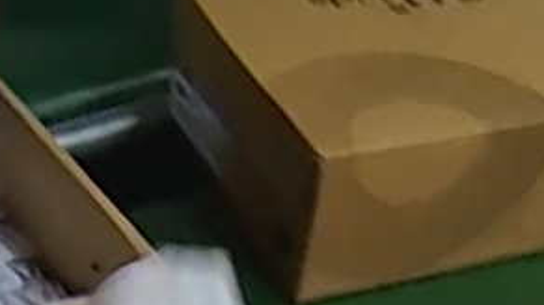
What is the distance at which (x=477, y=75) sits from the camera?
723 millimetres

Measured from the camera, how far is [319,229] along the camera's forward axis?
0.667m

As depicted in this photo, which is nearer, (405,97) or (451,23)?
(405,97)

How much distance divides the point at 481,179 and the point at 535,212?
0.063 metres

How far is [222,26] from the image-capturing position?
27.97 inches

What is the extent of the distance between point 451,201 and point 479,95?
0.220 ft

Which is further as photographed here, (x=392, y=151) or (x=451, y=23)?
(x=451, y=23)

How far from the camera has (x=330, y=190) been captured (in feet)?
2.139

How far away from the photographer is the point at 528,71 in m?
0.727

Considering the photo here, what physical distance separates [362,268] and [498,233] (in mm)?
97

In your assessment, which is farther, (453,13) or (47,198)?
(453,13)

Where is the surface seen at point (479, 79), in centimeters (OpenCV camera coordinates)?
(13.0, -4.6, 71.9)

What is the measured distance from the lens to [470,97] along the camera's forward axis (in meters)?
0.701

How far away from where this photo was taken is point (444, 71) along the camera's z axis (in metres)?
0.725

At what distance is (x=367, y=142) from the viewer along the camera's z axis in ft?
2.137

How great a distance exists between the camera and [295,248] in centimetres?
67.2

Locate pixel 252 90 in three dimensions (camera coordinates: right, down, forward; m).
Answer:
(-0.012, -0.038, 0.683)

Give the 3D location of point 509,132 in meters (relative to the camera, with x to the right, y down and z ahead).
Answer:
(0.140, -0.012, 0.679)

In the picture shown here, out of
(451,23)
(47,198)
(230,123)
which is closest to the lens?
(47,198)

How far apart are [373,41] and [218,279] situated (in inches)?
11.75

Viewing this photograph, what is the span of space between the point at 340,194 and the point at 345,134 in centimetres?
3.5

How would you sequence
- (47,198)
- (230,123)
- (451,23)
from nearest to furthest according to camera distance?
(47,198) < (230,123) < (451,23)

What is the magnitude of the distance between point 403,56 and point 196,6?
137 millimetres
